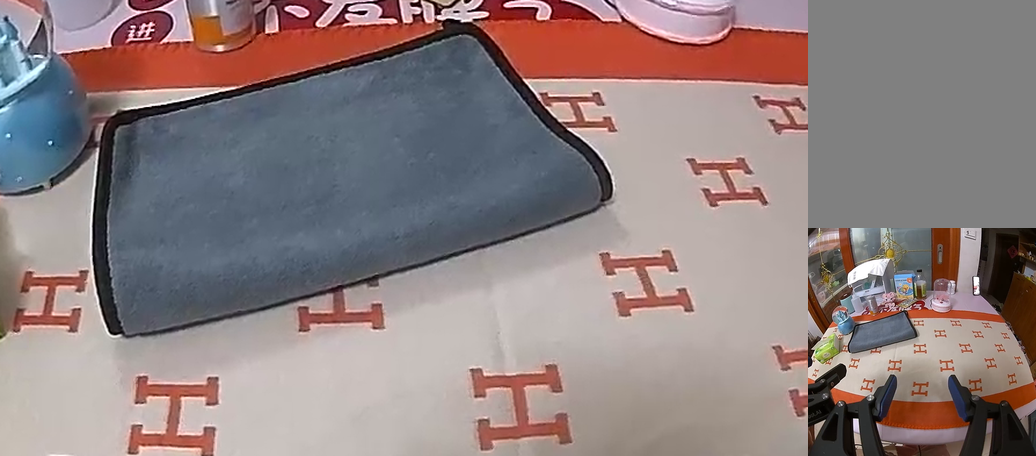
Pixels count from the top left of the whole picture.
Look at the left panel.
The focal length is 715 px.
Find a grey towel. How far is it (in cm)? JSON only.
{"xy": [329, 175], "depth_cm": 43.5}
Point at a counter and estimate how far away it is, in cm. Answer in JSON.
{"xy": [805, 222], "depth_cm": 41.8}
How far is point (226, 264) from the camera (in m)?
0.38
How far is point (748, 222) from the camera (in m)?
0.42
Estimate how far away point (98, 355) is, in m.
0.37
